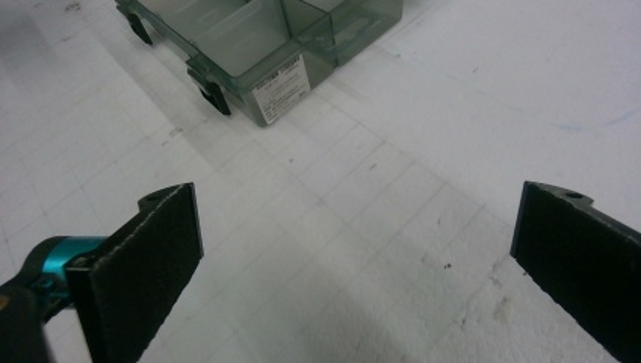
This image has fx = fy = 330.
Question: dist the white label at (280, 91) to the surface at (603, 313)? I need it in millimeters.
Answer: That's roughly 160 mm.

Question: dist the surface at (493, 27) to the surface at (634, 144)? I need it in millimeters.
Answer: That's roughly 103 mm.

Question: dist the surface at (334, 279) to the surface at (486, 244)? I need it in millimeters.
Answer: That's roughly 67 mm.

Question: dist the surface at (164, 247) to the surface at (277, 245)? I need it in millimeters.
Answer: That's roughly 86 mm.

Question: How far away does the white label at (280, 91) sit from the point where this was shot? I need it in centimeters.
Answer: Roughly 18.2 cm from the viewpoint.

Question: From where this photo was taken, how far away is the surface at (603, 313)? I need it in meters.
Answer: Somewhere near 0.066 m.

